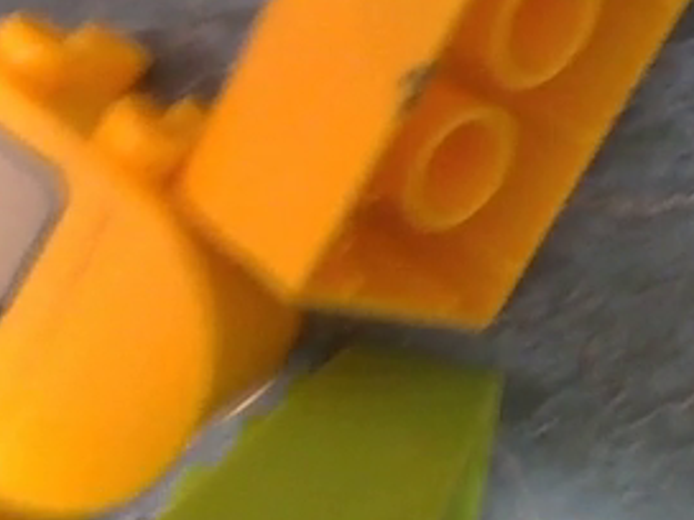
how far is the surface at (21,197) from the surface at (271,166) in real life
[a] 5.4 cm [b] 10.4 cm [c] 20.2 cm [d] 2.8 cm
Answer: [d] 2.8 cm
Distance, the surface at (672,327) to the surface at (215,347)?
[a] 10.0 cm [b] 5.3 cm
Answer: [b] 5.3 cm
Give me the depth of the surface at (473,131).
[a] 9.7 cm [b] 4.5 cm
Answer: [a] 9.7 cm
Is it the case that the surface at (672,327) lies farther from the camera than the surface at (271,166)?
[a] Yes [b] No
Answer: [a] Yes
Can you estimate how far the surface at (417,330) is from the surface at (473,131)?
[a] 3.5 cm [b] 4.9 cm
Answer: [a] 3.5 cm
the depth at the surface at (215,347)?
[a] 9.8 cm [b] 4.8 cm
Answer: [a] 9.8 cm
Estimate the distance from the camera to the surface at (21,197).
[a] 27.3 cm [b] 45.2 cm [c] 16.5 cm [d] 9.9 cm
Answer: [d] 9.9 cm
